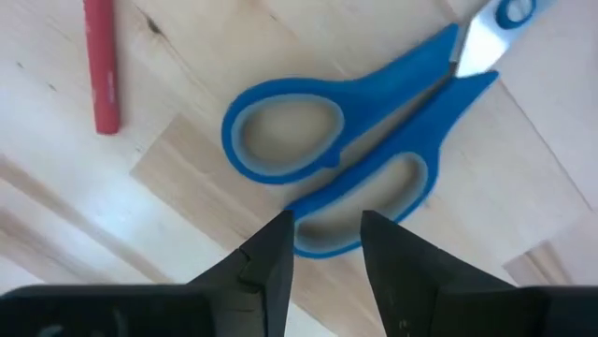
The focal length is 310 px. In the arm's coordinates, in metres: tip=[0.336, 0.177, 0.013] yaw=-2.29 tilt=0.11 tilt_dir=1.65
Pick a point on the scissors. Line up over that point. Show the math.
Scissors: pixel (376, 153)
Where the gripper would land: (328, 197)
Gap right in the picture ≈ 0.018 m
Gap up in the picture ≈ 0.019 m
Picture right, in the arm's axes = (cos(yaw), sin(yaw)) = (cos(-2.29), sin(-2.29)) = (-0.659, -0.752)
Picture up, in the arm's axes = (-sin(yaw), cos(yaw)) = (0.752, -0.659)
Move = gap right · picture right + gap up · picture up = 0.018 · (-0.659, -0.752) + 0.019 · (0.752, -0.659) = (0.002, -0.026) m
Goal = tip + move = (0.336, 0.177) + (0.002, -0.026) = (0.338, 0.151) m
Length of the move = √(0.002² + (-0.026)²) = 0.026 m
Lined up before the move (within 0.02 m)? 0.026 ≥ 0.02, so no
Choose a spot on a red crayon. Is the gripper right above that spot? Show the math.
Red crayon: pixel (101, 64)
Where the gripper would land: (328, 197)
Gap right in the picture ≈ -0.084 m
Gap up in the picture ≈ 0.052 m
Picture right, in the arm's axes = (cos(yaw), sin(yaw)) = (cos(-2.29), sin(-2.29)) = (-0.659, -0.752)
Picture up, in the arm's axes = (-sin(yaw), cos(yaw)) = (0.752, -0.659)
Move = gap right · picture right + gap up · picture up = -0.084 · (-0.659, -0.752) + 0.052 · (0.752, -0.659) = (0.094, 0.029) m
Goal = tip + move = (0.336, 0.177) + (0.094, 0.029) = (0.430, 0.206) m
Length of the move = √(0.094² + 0.029²) = 0.098 m
Lined up (within 0.02 m)? 0.098 ≥ 0.02, so no
